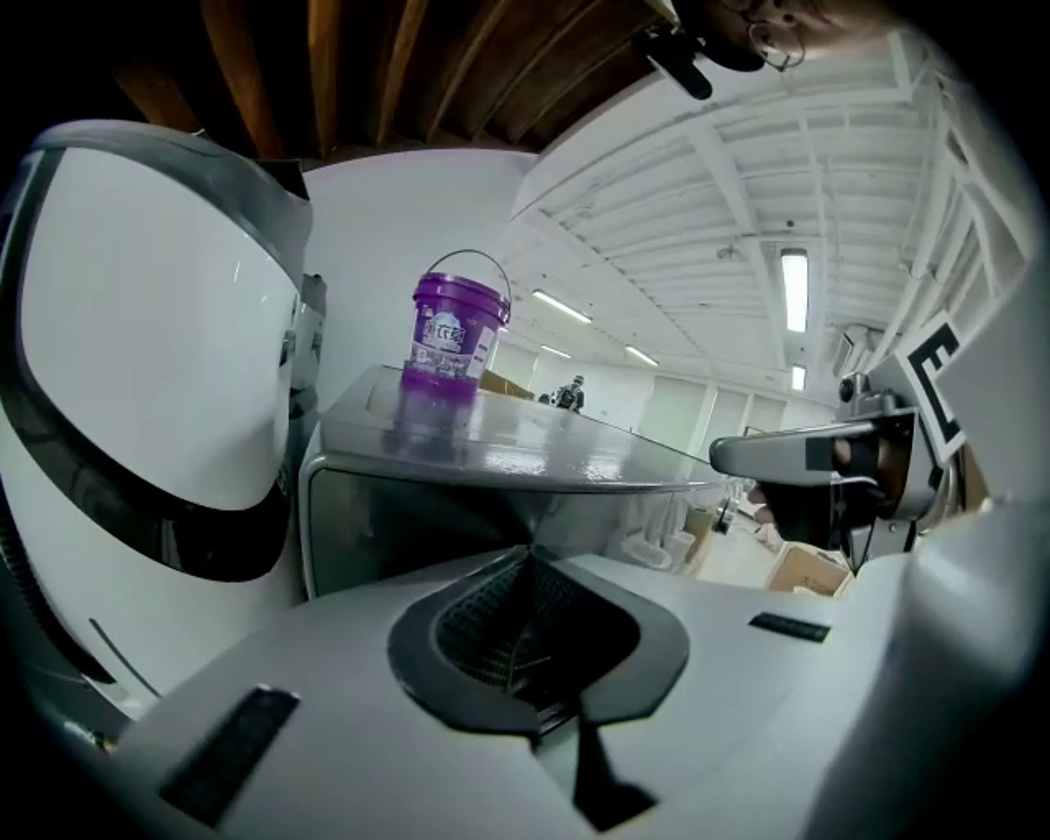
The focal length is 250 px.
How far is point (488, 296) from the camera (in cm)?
35.4
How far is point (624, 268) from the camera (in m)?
2.52
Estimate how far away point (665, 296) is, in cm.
273.5
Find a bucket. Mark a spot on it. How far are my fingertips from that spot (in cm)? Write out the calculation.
Where the fingertips would meet: pixel (541, 534), depth ≈ 11.0 cm
Bucket: pixel (461, 315), depth ≈ 34.8 cm
Forward = object depth - fingertip depth = 34.8 - 11.0 = 23.8 cm
Right of the fingertips ≈ -10.1 cm
Down from the fingertips ≈ -21.1 cm
Distance = sqrt(forward^2 + right^2 + down^2) = sqrt(23.8^2 + (-10.1)^2 + (-21.1)^2) = 33.4 cm
